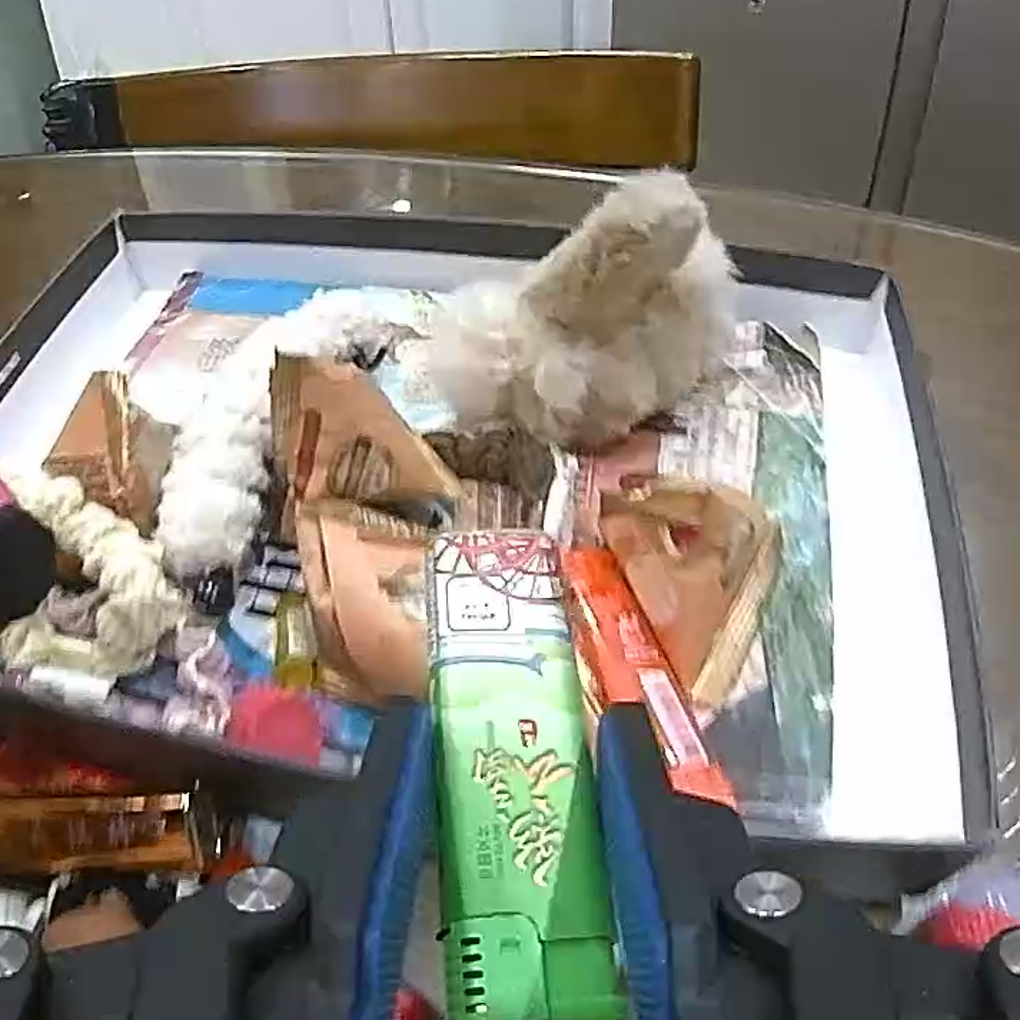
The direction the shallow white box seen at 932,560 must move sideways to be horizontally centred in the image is left.
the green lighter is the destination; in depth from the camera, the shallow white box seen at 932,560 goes closer
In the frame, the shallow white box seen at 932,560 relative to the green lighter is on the right.
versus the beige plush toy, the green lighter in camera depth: closer
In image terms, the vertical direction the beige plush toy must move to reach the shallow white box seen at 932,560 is down.
